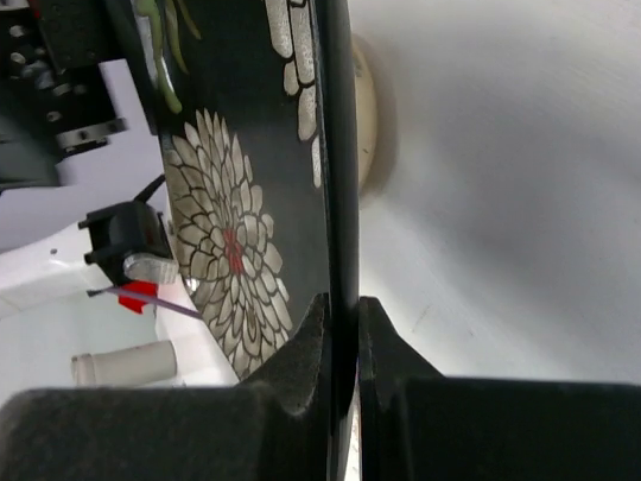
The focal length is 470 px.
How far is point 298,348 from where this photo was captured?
9.8cm

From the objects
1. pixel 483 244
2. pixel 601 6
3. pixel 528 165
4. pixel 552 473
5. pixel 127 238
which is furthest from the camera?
pixel 127 238

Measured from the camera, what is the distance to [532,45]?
22.8 cm

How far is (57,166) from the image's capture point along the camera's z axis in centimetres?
22.7

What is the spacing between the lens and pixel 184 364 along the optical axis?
92.5 centimetres

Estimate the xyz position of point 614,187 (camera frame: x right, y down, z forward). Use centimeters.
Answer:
(13.3, -2.4, 20.1)

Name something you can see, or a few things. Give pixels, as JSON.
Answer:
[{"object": "plate", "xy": [242, 216]}]

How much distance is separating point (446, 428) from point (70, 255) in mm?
520

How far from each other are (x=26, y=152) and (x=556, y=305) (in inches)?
10.74

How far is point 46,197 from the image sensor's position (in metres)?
0.761

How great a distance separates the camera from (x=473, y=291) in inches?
11.03

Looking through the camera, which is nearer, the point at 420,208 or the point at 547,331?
the point at 547,331

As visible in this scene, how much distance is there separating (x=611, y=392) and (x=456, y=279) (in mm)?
266

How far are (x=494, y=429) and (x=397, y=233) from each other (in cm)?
30.8

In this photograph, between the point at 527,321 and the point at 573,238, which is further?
the point at 527,321

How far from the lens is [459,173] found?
0.916ft

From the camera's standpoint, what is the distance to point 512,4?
0.235 meters

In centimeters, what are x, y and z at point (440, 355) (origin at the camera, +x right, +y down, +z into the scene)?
(8.1, 7.7, 31.1)
